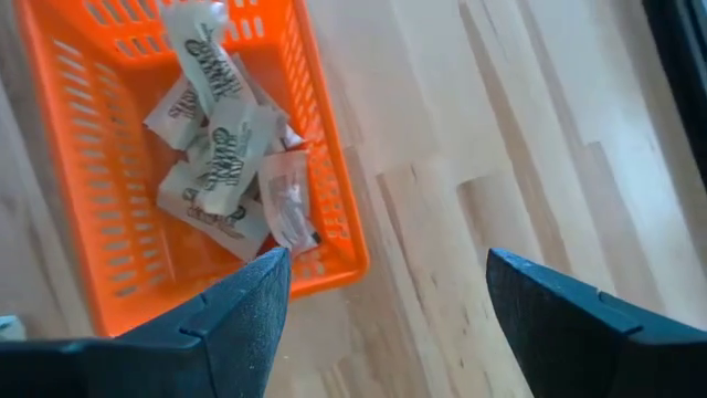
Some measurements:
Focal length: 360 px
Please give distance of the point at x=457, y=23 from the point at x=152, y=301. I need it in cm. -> about 24 centimeters
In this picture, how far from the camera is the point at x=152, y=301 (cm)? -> about 17 centimeters
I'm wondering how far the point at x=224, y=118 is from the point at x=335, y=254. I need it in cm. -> about 9 centimeters
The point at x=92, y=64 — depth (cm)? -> about 18 centimeters
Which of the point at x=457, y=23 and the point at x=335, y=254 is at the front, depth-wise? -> the point at x=335, y=254
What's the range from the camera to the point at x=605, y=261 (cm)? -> about 25 centimeters
